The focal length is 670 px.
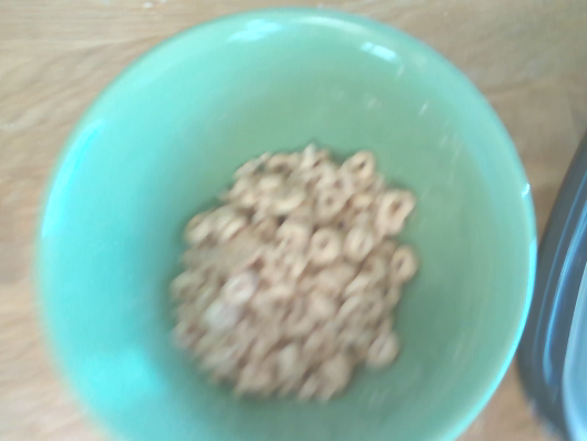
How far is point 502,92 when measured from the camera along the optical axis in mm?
302

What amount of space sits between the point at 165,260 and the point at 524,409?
0.520ft

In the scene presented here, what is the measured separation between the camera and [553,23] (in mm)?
308

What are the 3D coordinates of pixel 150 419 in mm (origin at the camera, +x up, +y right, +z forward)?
(-67, -48, 227)

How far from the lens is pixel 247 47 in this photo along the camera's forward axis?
235mm

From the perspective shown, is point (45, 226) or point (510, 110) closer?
point (45, 226)

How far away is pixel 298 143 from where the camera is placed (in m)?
0.281

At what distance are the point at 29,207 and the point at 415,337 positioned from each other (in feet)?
0.578

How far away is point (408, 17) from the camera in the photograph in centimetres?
31.1

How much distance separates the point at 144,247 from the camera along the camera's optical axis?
25.9cm

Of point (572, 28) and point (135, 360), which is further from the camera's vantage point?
point (572, 28)

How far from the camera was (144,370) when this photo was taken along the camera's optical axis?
242 mm

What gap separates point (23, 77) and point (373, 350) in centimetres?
19.9

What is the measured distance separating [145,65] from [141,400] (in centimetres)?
11.4

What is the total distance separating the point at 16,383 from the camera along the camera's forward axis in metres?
0.284

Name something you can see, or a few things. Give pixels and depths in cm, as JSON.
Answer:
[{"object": "green bowl", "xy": [138, 257], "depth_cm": 25.7}]

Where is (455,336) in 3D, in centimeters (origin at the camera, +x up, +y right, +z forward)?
(-4.1, 5.7, 23.8)
